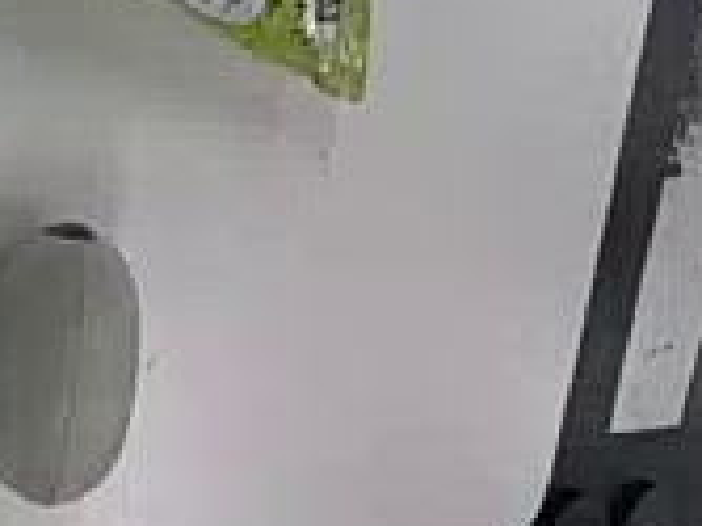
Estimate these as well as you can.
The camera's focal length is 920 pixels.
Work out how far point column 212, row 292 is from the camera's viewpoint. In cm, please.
Approx. 31.4 cm.
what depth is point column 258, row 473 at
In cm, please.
Approx. 34.4 cm.
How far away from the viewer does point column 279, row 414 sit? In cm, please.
Approx. 34.7 cm.
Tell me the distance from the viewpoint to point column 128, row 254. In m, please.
Approx. 0.285 m.
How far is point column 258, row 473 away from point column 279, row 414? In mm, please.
Approx. 24 mm.
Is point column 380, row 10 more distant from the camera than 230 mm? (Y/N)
Y.
